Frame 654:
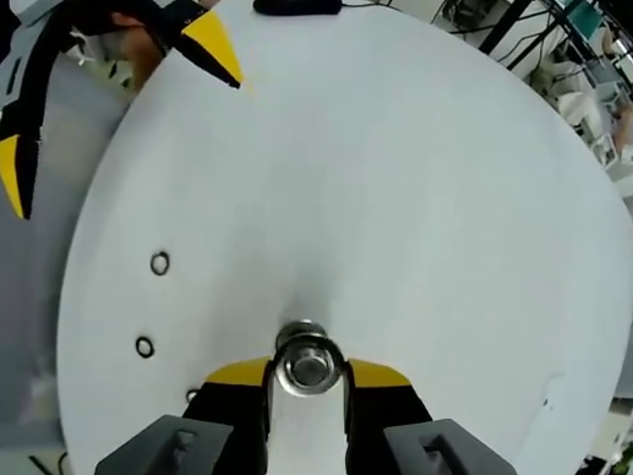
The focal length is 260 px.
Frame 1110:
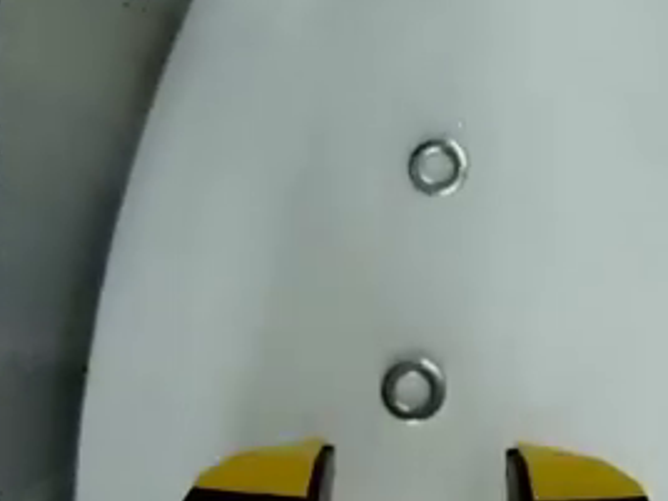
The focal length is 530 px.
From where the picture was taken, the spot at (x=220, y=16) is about 7.7 in away.
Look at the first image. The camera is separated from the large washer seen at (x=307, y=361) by 4.6 in.
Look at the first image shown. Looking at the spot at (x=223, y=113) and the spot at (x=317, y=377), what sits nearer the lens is the spot at (x=317, y=377).
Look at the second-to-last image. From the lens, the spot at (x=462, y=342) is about 7.3 in away.
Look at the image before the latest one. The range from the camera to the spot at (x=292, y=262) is 7.2 in.
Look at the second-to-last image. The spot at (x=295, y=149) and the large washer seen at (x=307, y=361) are 6.0 in apart.
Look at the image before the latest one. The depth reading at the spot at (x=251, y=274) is 7.0 in.
